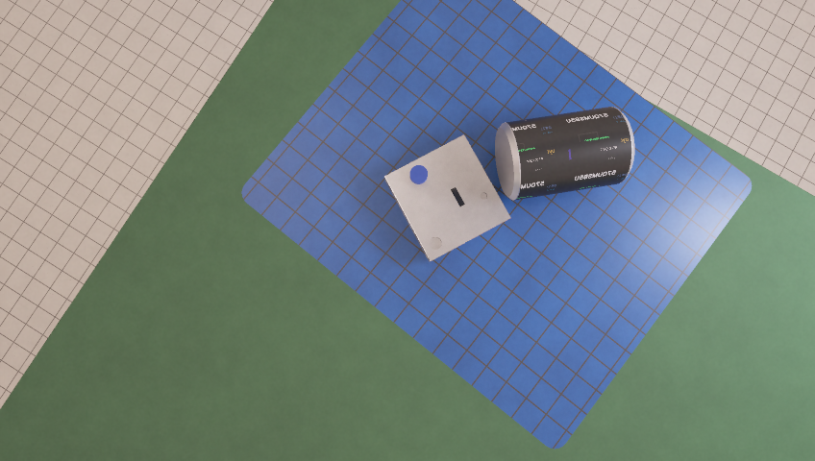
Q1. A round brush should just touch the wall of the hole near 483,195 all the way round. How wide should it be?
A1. 0.7 cm.

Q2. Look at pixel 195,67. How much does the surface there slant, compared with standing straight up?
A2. 90 degrees.

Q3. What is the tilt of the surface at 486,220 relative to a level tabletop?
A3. 0 degrees.

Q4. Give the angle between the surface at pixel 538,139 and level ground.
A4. 12 degrees.

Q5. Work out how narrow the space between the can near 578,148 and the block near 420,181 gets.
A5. 0.6 cm.

